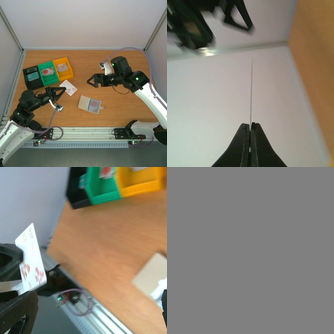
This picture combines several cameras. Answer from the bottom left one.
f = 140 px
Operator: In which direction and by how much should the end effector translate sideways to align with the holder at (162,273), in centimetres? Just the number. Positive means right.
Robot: +15.6
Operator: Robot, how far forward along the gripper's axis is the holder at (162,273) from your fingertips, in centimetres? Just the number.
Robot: 20.9
